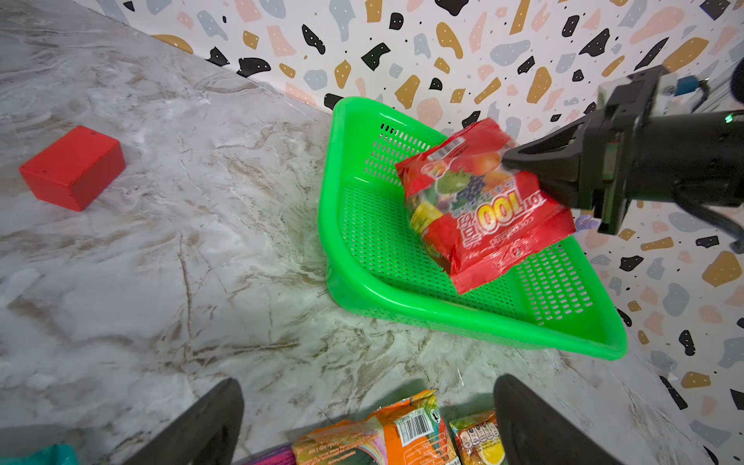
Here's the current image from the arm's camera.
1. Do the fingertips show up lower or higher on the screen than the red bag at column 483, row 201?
Lower
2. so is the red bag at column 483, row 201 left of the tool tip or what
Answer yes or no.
No
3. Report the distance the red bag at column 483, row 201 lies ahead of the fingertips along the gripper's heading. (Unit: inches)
6.6 in
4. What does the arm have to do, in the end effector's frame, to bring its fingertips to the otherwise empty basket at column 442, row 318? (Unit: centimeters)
5.4 cm to the right, then 4.2 cm down, then 8.2 cm forward
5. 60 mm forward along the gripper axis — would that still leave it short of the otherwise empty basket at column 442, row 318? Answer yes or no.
Yes
